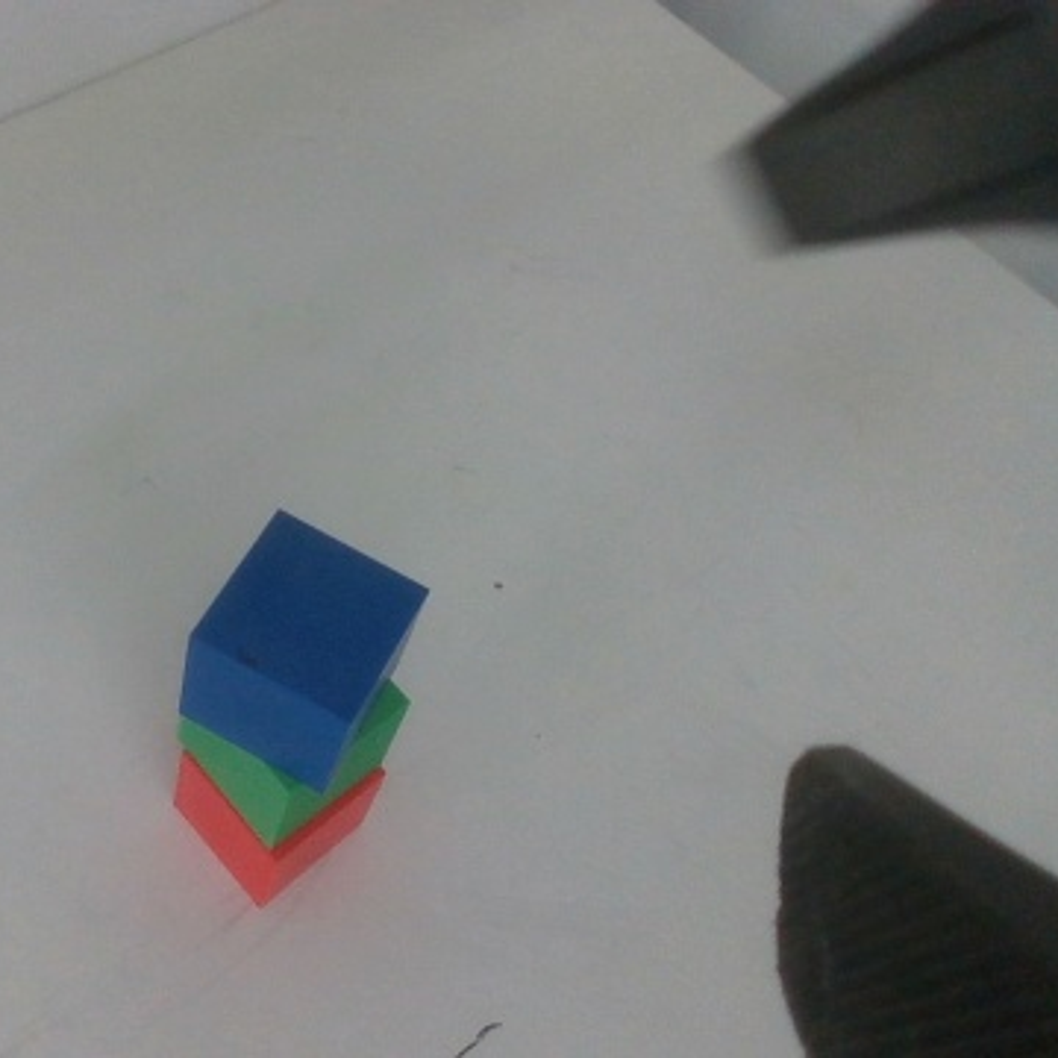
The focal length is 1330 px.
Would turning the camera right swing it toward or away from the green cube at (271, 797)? away from
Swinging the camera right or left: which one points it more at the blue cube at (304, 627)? left
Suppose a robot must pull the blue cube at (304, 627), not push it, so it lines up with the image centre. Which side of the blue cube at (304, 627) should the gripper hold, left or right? right
